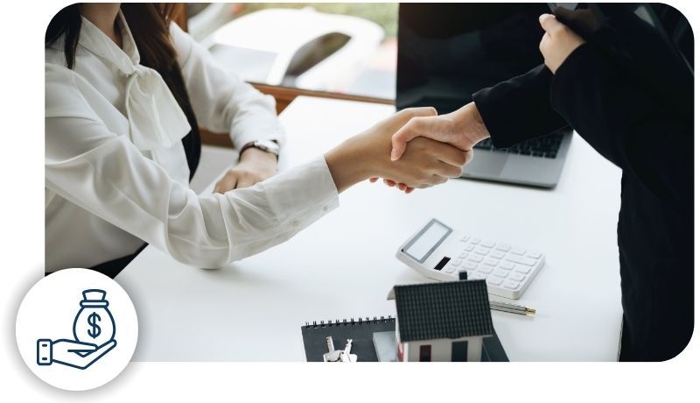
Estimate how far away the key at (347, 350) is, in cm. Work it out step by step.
Edge pixels: (348, 339), (348, 362)
Physical span parallel to the image plane ~ 2.9 cm
Span in pixels = 362 - 339 = 23 px
Focal length ~ 740 px
Depth = focal length * physical span / span in pixels = 740 * 2.9 / 23 = 93.3 cm
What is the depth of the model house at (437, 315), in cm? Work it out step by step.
Edge pixels: (395, 321), (492, 321)
Physical span parallel to the image plane ~ 11.0 cm
Span in pixels = 492 - 395 = 97 px
Depth = focal length * physical span / span in pixels = 740 * 11.0 / 97 = 83.9 cm
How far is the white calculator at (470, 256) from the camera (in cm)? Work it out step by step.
Edge pixels: (406, 241), (532, 282)
Physical span parallel to the image plane ~ 19.2 cm
Span in pixels = sqrt((532 - 406)**2 + (282 - 241)**2) = 133 px
Depth = focal length * physical span / span in pixels = 740 * 19.2 / 133 = 106.8 cm
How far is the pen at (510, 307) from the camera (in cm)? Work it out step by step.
Edge pixels: (489, 304), (536, 312)
Physical span parallel to the image plane ~ 6.3 cm
Span in pixels = sqrt((536 - 489)**2 + (312 - 304)**2) = 48 px
Depth = focal length * physical span / span in pixels = 740 * 6.3 / 48 = 97.1 cm
